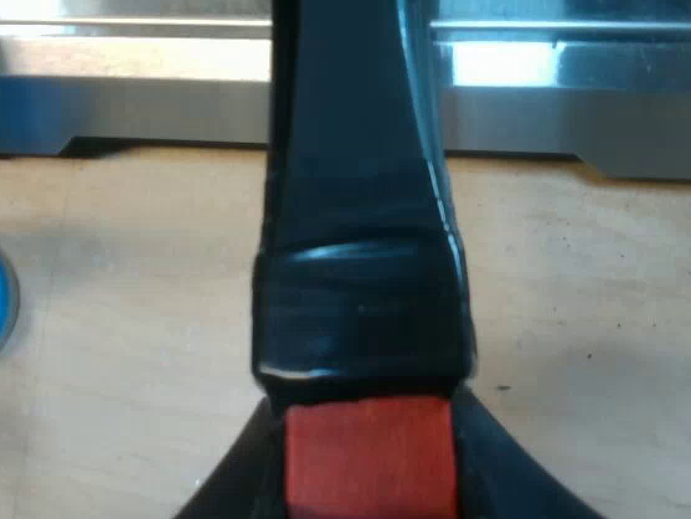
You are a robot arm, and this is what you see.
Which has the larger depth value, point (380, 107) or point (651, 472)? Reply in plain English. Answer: point (651, 472)
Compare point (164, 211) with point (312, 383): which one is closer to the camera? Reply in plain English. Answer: It's point (312, 383).
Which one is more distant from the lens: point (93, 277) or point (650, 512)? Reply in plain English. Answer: That's point (93, 277).
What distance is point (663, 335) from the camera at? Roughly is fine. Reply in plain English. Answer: Depth: 223 mm.
